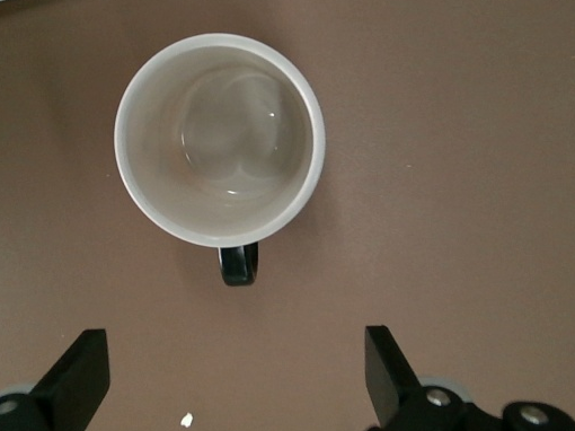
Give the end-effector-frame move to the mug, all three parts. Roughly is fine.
You'd move 2 centimeters to the left, 8 centimeters up and 13 centimeters forward.

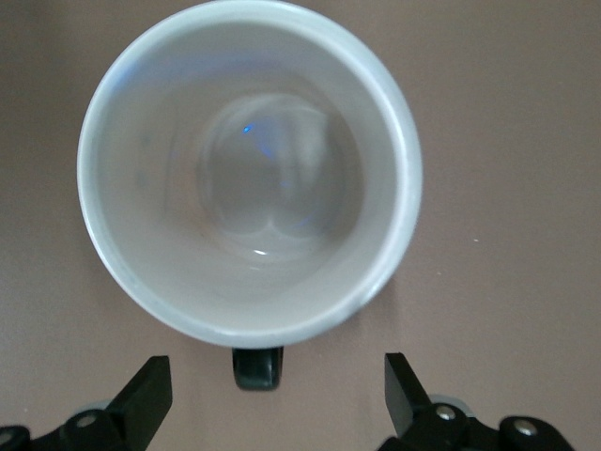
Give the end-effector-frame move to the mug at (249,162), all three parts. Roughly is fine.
You'd move 2 centimeters to the left, 9 centimeters up and 3 centimeters forward.

